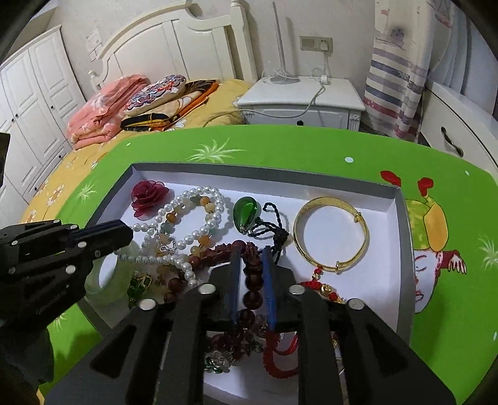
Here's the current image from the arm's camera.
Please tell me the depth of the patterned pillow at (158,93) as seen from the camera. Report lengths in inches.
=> 28.4in
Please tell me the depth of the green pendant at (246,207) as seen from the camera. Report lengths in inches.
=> 6.3in
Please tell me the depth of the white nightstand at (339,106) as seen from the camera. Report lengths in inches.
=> 23.5in
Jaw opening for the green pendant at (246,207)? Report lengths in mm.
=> 21mm
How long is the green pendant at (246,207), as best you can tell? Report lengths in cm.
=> 2.9cm
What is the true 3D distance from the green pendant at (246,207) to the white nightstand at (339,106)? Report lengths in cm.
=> 67.0cm
